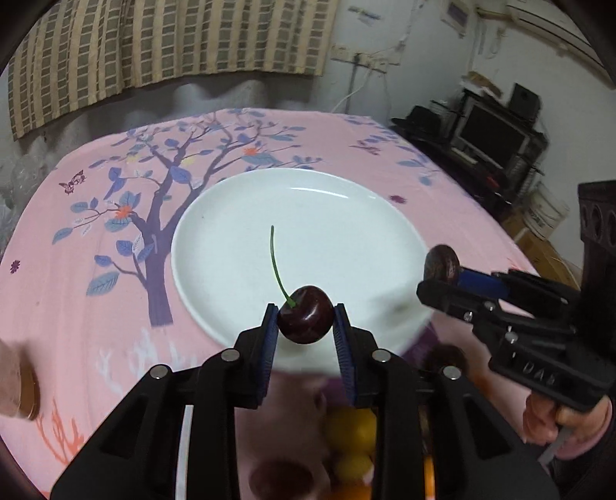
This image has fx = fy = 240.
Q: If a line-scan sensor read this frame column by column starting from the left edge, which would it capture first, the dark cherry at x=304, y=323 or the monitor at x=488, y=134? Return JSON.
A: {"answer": "the dark cherry"}
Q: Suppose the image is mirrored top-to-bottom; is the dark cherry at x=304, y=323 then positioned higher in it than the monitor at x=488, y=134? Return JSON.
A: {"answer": "yes"}
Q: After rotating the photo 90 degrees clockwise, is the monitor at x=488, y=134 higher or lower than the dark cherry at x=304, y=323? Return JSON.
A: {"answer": "lower"}
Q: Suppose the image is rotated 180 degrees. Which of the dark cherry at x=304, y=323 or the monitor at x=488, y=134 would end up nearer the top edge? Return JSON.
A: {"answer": "the dark cherry"}
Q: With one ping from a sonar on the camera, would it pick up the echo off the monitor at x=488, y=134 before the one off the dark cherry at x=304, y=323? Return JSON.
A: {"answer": "no"}
